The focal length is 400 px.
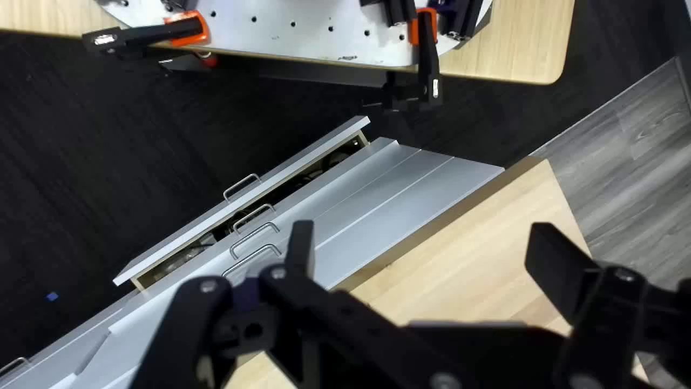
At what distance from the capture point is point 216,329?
0.334 feet

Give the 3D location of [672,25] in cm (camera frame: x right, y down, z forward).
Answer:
(117.3, -61.7, 143.3)

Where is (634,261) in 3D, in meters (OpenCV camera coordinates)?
(1.185, 0.271, 1.641)

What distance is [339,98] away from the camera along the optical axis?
1.289 m

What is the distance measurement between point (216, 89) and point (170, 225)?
45.1 cm

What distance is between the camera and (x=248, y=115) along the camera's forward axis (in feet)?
4.088

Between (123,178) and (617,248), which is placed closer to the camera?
(123,178)

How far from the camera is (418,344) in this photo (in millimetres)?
78

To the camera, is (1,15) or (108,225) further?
(108,225)

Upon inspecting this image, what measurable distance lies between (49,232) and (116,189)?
9.08 inches

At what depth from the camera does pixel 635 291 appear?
0.107m

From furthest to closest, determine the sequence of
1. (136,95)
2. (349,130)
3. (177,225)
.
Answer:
(177,225) > (136,95) > (349,130)

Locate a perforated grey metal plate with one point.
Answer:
(303,40)

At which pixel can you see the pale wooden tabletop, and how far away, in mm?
(485, 259), 470 mm

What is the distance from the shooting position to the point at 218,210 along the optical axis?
104.3 centimetres

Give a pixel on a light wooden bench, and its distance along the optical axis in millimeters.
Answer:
(513, 48), 463 millimeters

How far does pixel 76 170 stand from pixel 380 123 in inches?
36.86

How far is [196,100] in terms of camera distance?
120.5 cm

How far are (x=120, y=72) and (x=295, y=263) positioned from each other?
1.264 m

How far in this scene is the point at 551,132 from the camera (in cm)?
144.2
